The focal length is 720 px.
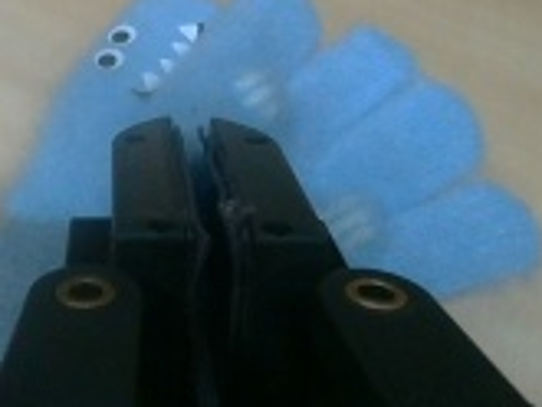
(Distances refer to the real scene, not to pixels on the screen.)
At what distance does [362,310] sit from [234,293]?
0.01m

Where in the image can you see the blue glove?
[339, 136]

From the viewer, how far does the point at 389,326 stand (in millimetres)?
72

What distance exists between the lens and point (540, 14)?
8.21 inches

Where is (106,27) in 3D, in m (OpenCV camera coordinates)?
(-0.039, -0.042, 0.166)

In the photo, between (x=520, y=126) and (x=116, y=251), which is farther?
(x=520, y=126)

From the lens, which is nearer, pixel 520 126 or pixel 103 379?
pixel 103 379

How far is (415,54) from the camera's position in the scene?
194mm

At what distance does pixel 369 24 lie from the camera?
19.5 centimetres

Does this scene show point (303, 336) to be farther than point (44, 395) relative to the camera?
Yes

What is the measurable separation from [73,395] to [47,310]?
1.3cm

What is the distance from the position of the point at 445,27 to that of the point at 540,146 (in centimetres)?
3.9

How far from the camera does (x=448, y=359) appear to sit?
68 mm

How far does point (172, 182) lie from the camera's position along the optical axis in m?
0.09

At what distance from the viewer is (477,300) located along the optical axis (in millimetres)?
166

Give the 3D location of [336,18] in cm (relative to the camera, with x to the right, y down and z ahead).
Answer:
(1.7, -4.9, 19.3)

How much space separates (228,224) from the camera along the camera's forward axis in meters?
0.09

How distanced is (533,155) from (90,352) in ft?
0.49
